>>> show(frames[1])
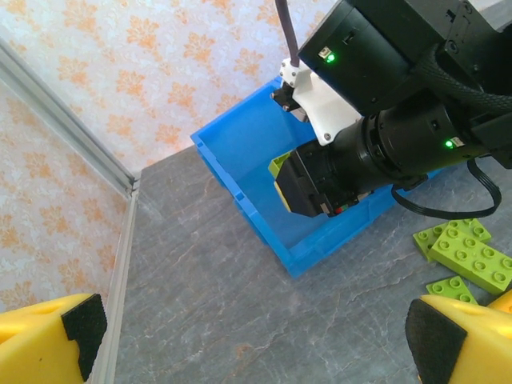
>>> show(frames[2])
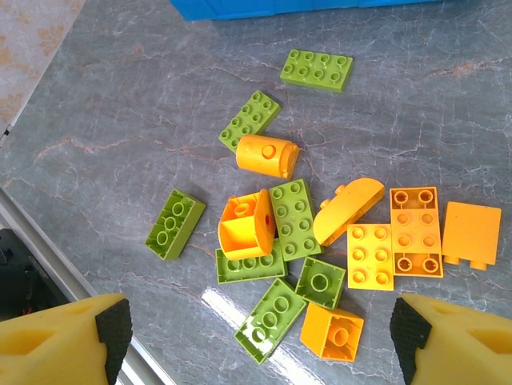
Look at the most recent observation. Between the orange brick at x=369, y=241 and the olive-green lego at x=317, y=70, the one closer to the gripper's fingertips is the orange brick.
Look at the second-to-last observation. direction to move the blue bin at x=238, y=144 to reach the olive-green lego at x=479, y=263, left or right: right
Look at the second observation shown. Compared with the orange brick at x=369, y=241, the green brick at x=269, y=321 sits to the left in the photo.
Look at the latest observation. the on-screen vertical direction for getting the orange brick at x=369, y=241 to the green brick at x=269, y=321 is down
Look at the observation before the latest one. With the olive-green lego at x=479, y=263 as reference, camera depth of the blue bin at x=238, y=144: farther.
